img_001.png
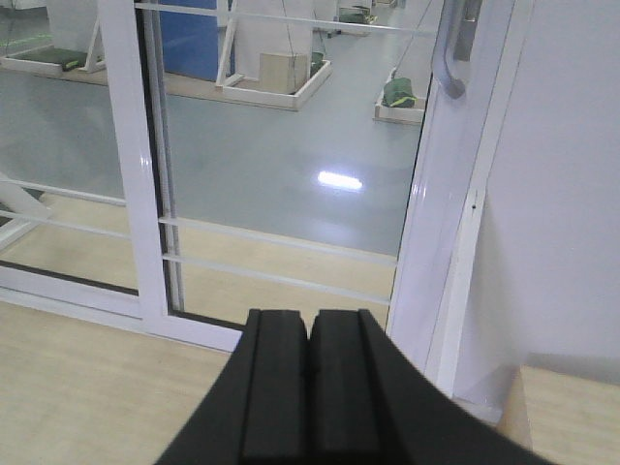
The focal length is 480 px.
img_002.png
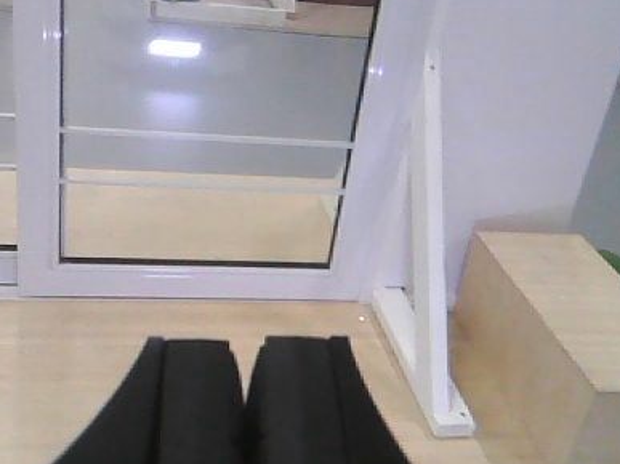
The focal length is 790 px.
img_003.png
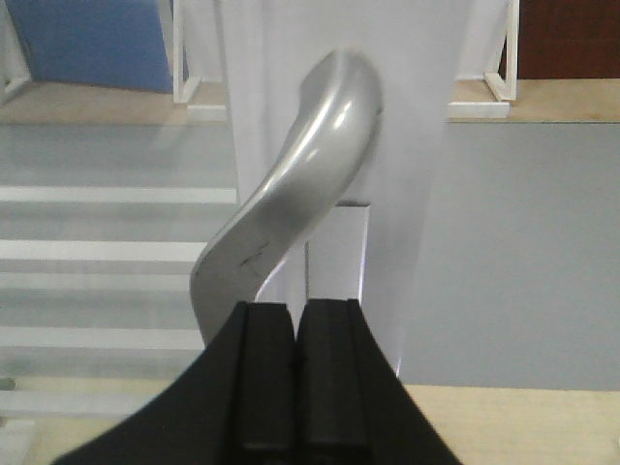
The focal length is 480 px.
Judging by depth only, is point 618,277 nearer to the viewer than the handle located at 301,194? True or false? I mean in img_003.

False.

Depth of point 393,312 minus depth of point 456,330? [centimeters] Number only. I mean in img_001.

19.9

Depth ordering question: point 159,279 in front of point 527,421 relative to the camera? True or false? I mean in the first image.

False.

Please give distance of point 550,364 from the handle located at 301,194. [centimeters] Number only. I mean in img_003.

142.1

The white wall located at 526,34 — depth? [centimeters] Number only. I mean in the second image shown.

154.6

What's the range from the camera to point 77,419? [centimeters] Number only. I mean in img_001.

109.9

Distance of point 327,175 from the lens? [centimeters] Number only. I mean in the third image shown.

15.4

